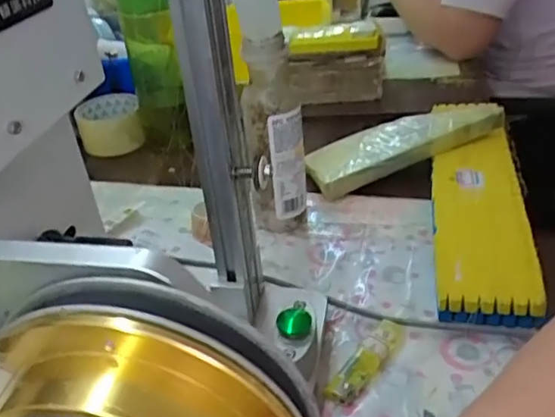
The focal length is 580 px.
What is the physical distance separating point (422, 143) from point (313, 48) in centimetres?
20.4

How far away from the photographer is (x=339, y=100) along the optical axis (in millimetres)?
762

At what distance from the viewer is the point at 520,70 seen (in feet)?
2.923

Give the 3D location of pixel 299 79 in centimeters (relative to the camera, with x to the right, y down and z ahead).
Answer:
(2.8, -16.5, 73.9)

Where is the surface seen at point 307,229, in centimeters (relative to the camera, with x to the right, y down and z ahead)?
(2.8, 2.0, 55.1)

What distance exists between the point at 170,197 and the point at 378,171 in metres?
0.221

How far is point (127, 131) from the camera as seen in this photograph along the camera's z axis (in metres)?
0.704

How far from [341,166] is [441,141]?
10.8 cm

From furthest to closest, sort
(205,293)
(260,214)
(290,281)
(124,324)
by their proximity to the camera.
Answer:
(260,214) > (290,281) > (205,293) > (124,324)

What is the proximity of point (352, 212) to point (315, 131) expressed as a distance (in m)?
0.218

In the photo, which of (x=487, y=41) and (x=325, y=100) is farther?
(x=487, y=41)

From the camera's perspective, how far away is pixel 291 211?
1.764 ft

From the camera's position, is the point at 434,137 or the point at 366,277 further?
the point at 434,137

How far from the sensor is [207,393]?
17.6 cm

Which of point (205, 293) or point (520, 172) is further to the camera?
point (520, 172)

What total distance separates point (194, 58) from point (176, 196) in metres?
0.317

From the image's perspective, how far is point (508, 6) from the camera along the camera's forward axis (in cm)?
77.1

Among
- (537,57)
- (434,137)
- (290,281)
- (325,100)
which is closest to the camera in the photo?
(290,281)

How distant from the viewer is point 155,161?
2.347ft

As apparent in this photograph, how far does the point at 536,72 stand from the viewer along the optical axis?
890mm

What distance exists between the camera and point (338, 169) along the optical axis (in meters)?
0.589

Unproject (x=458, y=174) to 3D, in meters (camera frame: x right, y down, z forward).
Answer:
(0.203, -0.038, 0.648)

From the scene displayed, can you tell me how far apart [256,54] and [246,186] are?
0.149 meters
